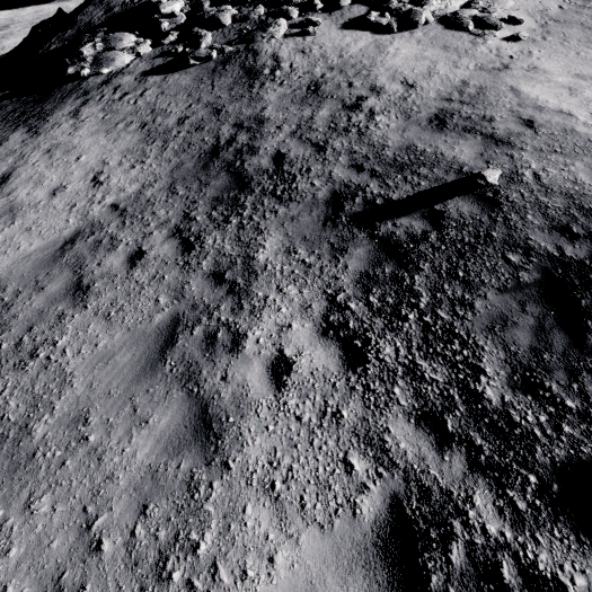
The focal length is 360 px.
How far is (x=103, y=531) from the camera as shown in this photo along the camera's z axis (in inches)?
151

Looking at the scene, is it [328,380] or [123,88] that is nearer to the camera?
[328,380]

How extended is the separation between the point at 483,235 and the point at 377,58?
892cm

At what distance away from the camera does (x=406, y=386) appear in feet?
15.1

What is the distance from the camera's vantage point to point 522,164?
7.23 meters

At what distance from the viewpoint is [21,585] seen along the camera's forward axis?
3613mm

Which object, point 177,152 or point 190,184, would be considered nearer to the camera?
point 190,184

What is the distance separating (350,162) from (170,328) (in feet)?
17.9

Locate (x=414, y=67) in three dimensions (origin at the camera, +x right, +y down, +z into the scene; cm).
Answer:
(377, -730, 1134)

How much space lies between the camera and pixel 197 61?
1283 centimetres

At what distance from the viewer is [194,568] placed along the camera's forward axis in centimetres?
346

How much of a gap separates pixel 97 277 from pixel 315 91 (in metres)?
8.33

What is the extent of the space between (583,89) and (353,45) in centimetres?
727

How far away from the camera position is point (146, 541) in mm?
3690

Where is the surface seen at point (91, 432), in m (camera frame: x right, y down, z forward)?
(-2.63, 1.75, 4.67)

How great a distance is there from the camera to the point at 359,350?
501cm

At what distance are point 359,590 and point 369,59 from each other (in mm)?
13715

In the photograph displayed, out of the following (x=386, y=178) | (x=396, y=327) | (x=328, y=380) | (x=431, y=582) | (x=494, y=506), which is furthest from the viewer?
(x=386, y=178)

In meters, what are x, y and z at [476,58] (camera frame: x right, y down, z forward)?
(5.92, -7.82, 11.70)

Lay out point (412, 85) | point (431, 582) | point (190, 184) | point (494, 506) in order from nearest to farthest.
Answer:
point (431, 582) < point (494, 506) < point (190, 184) < point (412, 85)

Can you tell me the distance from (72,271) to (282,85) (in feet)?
27.9

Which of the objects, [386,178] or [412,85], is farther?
[412,85]

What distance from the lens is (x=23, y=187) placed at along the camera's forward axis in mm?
9364
